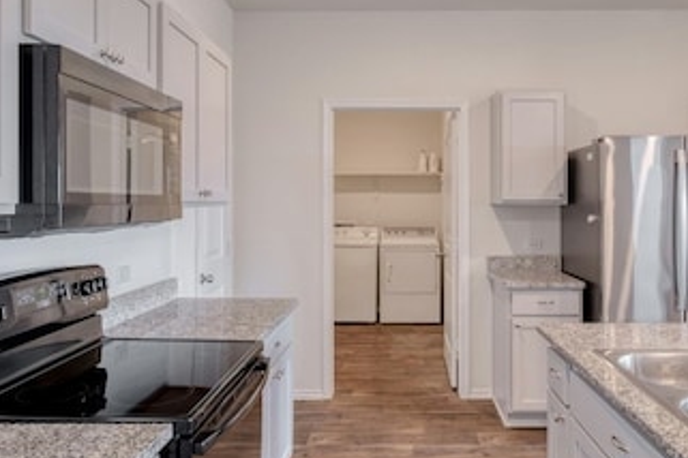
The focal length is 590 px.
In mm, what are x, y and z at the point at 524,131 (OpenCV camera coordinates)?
(1118, -608, 3508)

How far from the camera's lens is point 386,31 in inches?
149

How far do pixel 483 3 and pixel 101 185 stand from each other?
2.86m

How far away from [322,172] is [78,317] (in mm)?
2187

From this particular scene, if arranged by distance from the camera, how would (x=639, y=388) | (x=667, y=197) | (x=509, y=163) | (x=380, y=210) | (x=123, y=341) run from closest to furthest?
(x=639, y=388) → (x=123, y=341) → (x=667, y=197) → (x=509, y=163) → (x=380, y=210)

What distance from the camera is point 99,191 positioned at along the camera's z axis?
4.91 feet

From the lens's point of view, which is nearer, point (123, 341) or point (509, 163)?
point (123, 341)

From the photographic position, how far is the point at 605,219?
3.01m

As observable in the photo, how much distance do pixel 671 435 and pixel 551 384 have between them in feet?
3.01

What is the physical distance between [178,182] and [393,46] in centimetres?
225

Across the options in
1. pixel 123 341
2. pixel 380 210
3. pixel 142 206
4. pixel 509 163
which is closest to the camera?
pixel 142 206

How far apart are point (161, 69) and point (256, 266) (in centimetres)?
207

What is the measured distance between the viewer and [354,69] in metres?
3.82

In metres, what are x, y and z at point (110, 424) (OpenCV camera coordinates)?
(-0.50, 0.42, 1.35)

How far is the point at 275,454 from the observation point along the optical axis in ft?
8.41

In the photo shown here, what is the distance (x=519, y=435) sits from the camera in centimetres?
334

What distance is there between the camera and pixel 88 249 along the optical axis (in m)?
2.20

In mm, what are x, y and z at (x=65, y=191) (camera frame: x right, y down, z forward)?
(-603, -88, 1341)

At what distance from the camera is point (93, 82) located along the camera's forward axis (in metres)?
1.43

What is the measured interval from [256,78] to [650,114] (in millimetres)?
2617

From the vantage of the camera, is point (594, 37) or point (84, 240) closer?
point (84, 240)

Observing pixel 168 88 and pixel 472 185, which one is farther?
pixel 472 185

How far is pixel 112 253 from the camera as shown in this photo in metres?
2.37
